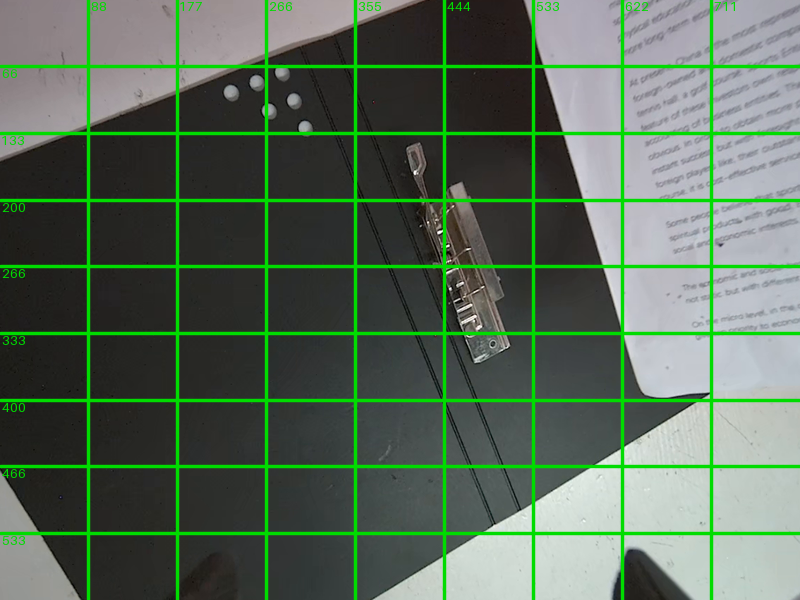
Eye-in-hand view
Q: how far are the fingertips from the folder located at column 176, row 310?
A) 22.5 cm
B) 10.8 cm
A) 22.5 cm
